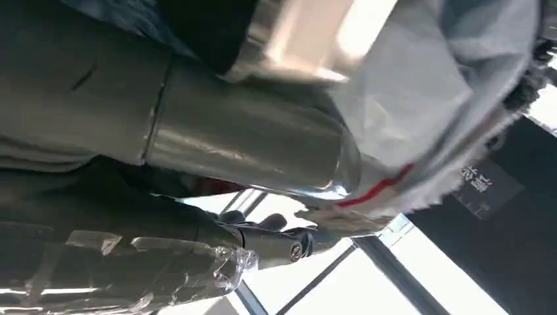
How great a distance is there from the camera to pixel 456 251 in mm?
289

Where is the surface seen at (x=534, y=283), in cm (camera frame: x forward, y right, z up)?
(26.0, 23.5, -11.4)

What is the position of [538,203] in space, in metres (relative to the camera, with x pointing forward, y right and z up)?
(0.261, 0.240, -0.040)

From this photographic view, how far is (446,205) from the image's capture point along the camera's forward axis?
29.5 cm

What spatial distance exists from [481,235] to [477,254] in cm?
1.9

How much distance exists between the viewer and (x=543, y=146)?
26.1cm

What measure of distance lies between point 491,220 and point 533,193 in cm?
4.2

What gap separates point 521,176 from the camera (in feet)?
0.878

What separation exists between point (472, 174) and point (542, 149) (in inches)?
2.34

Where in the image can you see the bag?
[427,86]

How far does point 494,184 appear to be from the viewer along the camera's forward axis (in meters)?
0.277

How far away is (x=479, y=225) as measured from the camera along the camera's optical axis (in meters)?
0.281

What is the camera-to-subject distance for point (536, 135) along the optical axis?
0.264 meters

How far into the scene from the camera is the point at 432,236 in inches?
11.80
